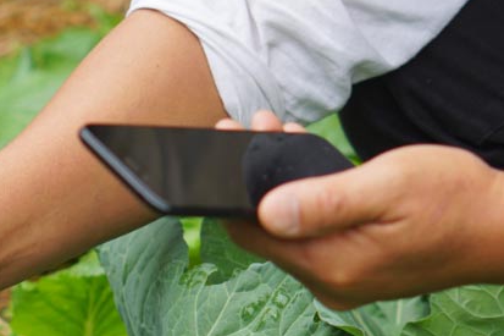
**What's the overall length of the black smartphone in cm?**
13.6 cm.

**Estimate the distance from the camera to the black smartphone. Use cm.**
117.4 cm.

